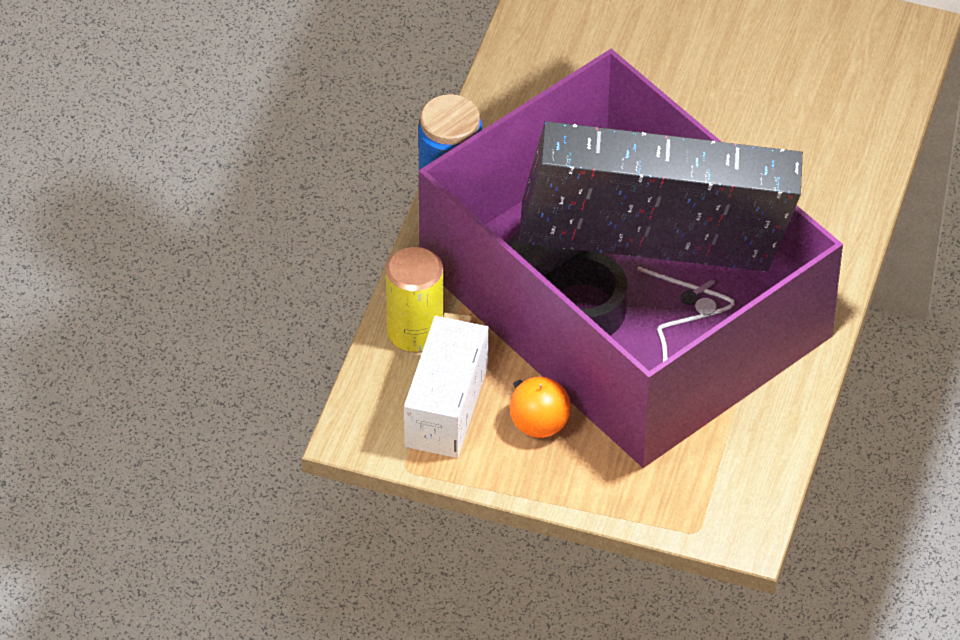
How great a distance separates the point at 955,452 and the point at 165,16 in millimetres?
1356

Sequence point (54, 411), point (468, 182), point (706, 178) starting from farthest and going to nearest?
point (54, 411) > point (468, 182) > point (706, 178)

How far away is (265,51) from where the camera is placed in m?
5.878

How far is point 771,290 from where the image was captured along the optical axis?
459.2 cm

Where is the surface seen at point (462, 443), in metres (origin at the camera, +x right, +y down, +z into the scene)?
(-0.020, 0.142, 4.661)

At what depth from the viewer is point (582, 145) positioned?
448.3 centimetres

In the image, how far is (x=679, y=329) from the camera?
4.769m

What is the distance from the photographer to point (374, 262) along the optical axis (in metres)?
5.629

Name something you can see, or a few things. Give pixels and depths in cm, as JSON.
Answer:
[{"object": "coin", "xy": [705, 306], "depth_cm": 478.3}]

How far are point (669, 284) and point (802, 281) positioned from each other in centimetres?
23.7

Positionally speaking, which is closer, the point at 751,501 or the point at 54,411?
the point at 751,501

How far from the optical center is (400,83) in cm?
584.0

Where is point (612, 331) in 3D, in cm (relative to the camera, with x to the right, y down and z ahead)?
(15.6, 1.4, 475.9)

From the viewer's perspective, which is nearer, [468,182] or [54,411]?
[468,182]

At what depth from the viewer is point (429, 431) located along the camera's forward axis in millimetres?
4625

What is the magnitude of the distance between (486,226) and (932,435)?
103.2 cm

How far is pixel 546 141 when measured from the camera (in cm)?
448.0

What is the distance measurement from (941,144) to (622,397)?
0.887 metres
